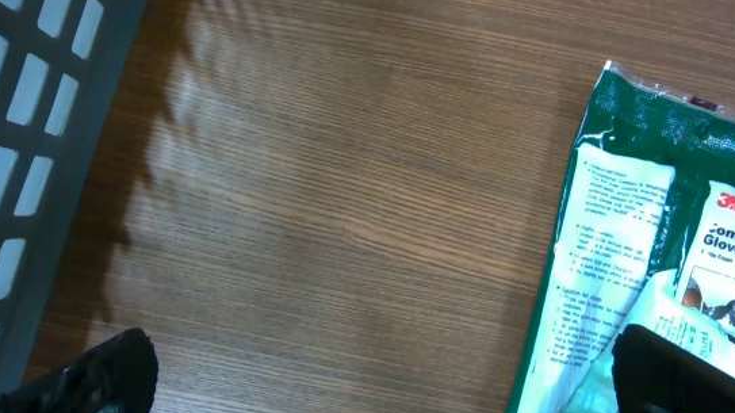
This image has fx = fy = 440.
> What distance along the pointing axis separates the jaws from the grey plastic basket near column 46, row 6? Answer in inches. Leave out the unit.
4.3
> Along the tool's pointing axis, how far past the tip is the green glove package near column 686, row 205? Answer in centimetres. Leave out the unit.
13.7
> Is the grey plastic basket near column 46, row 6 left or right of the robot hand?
left
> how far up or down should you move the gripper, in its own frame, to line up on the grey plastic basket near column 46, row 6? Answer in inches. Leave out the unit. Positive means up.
2.5
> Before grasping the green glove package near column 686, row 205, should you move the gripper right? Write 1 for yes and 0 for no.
1
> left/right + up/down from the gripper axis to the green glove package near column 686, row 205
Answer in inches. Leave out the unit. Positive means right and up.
6.4, -1.3
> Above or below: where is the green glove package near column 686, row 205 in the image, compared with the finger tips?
above
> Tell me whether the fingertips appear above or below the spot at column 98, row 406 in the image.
above
